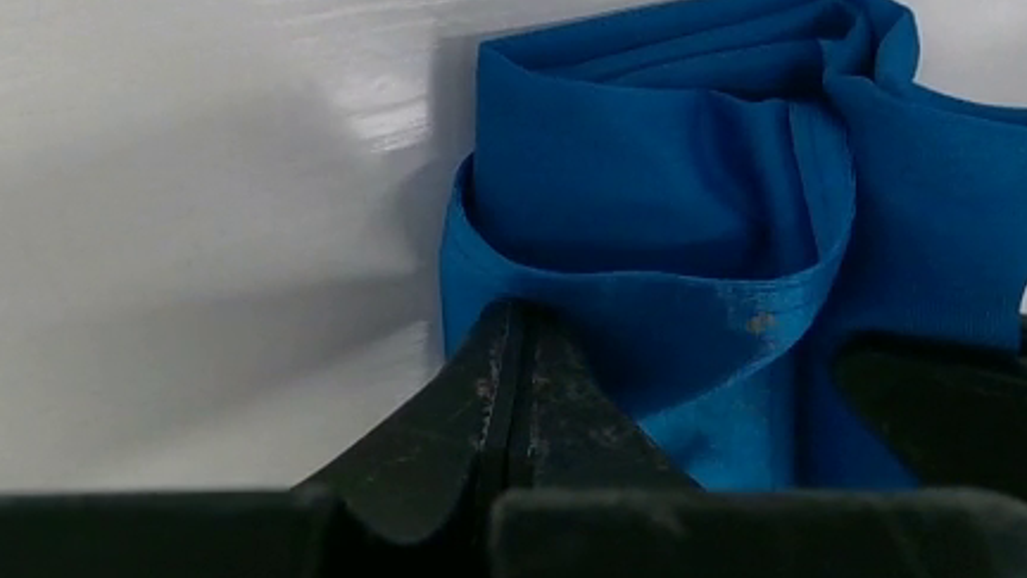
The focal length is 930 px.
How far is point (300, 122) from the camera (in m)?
0.138
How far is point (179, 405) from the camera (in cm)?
14.6
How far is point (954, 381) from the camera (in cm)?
13.8
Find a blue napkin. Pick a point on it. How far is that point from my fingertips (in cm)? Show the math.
Where the fingertips would meet: pixel (526, 322), depth ~ 14.9 cm
Blue napkin: pixel (723, 177), depth ~ 14.0 cm
Forward = object depth - fingertip depth = 14.0 - 14.9 = -0.9 cm
Right of the fingertips ~ 3.0 cm
Down from the fingertips ~ -2.3 cm
Straight-line distance = sqrt(forward**2 + right**2 + down**2) = sqrt((-0.9)**2 + 3.0**2 + (-2.3)**2) = 3.9 cm
